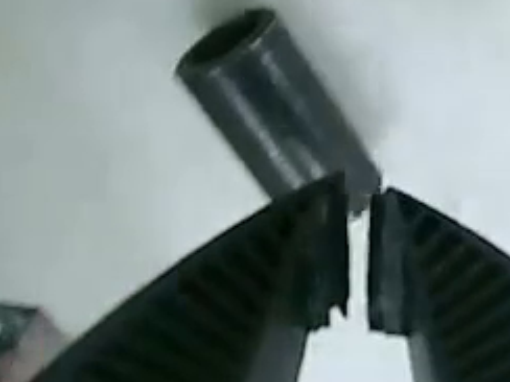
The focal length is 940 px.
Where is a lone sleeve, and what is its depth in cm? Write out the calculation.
Position in the image: (270, 103)
Edges: (237, 152), (327, 92)
Size in pixels = √((327 − 237)² + (152 − 92)²) = 108 px
Real size ≈ 1.7 cm
Distance = focal length × real size / size in pixels = 940 × 1.7 / 108 = 14.8 cm
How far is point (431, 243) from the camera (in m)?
0.116
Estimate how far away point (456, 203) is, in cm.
17.0
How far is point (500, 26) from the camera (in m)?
0.152
